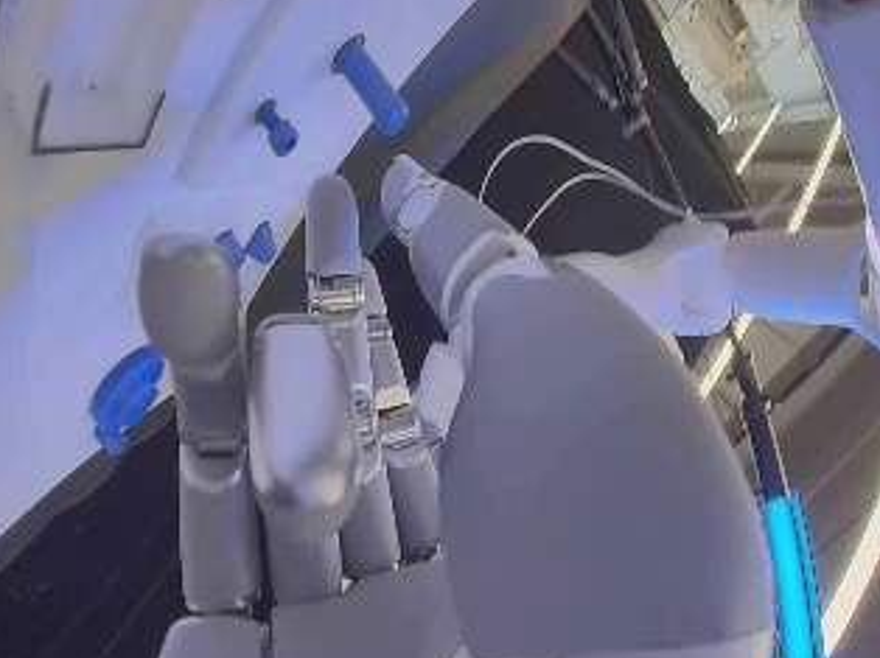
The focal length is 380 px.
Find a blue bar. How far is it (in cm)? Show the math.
Position in the image: (354, 63)
Opposite edges: (344, 46), (399, 131)
Size in pixels = √((399 − 344)² + (131 − 46)²) = 101 px
Real size ≈ 4.7 cm
Distance = focal length × real size ÷ size in pixels = 380 × 4.7 ÷ 101 = 17.7 cm
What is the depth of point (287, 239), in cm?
31.8
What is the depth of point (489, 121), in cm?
66.1
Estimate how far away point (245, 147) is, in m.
0.160
